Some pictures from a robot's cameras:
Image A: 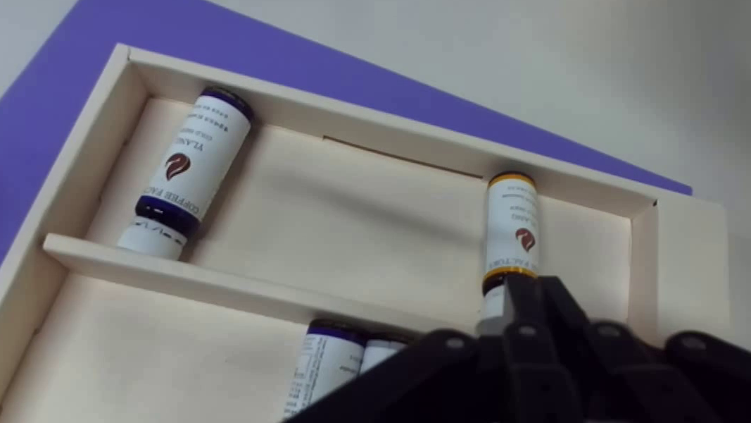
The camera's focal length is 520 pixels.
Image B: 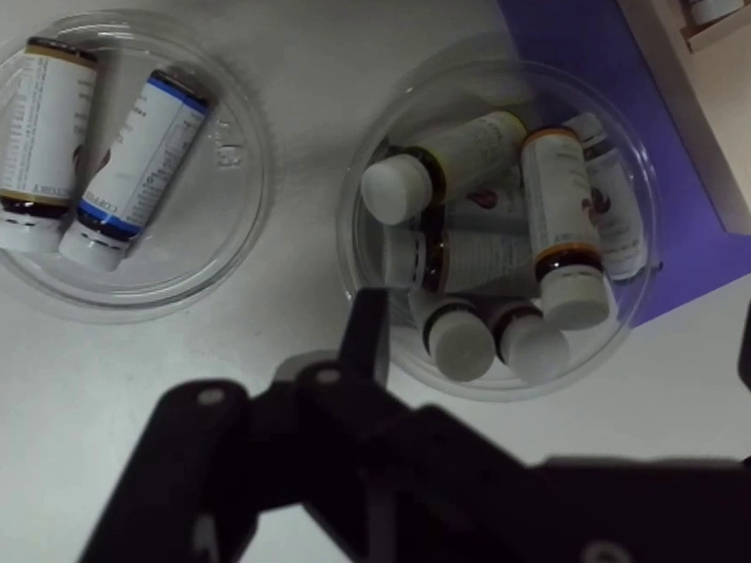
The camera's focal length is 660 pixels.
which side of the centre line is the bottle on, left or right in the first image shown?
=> left
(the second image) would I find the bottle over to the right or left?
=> right
